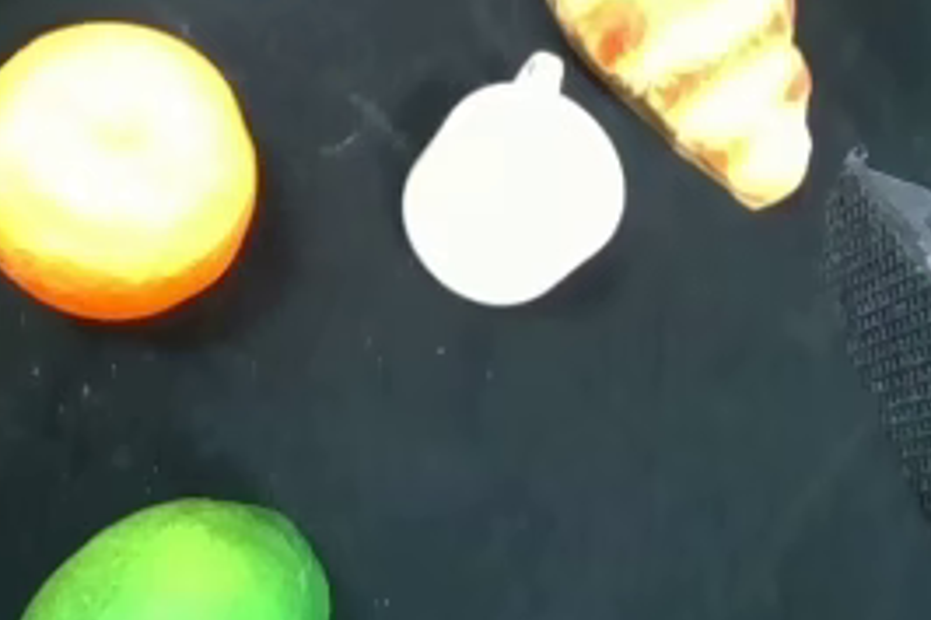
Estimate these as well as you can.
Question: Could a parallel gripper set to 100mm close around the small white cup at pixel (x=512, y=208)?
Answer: yep

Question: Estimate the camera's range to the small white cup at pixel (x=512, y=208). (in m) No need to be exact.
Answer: 0.31m

